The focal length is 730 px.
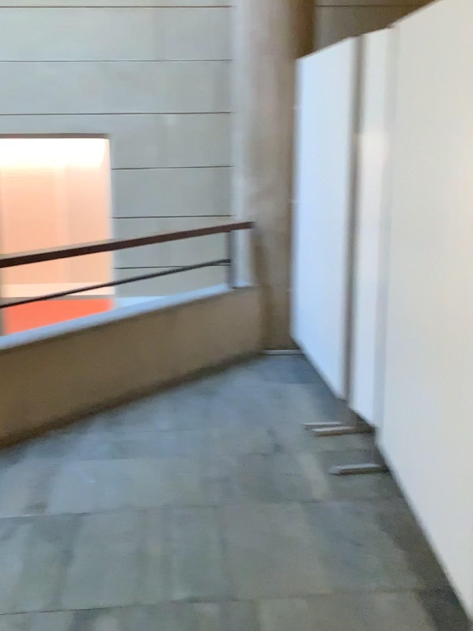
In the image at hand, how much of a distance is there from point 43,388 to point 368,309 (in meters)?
1.76

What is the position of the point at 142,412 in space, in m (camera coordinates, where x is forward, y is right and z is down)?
(4.02, -0.51, 0.53)

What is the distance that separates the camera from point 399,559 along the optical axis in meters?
2.69

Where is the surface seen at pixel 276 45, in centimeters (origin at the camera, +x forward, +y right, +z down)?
(456, 26, -172)

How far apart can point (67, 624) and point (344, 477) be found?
1.38 meters

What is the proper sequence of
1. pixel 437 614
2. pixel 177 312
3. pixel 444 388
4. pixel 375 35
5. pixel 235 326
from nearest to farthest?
pixel 444 388 → pixel 437 614 → pixel 375 35 → pixel 177 312 → pixel 235 326

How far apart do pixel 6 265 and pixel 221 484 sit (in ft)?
4.95

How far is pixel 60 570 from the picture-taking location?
2616 millimetres

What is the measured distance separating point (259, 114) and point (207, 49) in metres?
0.68

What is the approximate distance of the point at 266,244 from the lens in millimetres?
4928

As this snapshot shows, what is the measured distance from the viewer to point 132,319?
4261 mm

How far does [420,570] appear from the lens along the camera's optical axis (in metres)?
2.63

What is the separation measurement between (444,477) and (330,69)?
218 cm

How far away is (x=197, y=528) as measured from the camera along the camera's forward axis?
2867 millimetres

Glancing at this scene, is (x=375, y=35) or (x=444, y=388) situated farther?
(x=375, y=35)

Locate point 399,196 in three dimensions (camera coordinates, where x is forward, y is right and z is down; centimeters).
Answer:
(263, 59, -43)

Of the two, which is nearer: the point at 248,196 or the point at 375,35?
the point at 375,35

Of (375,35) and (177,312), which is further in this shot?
(177,312)

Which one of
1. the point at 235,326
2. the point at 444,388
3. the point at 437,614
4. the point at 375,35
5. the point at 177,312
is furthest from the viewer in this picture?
the point at 235,326

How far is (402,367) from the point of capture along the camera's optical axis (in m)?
2.67

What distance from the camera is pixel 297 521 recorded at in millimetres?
2927

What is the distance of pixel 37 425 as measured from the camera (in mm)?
3810

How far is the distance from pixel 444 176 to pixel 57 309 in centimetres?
249
